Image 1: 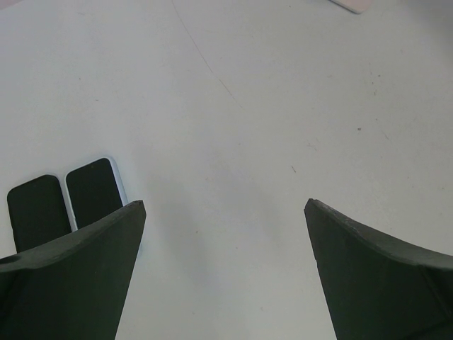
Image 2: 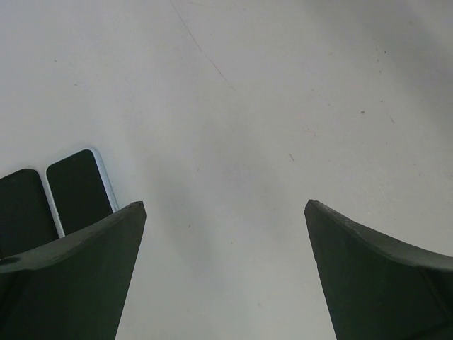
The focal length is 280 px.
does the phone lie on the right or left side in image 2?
Left
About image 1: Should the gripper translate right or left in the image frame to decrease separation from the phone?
Left
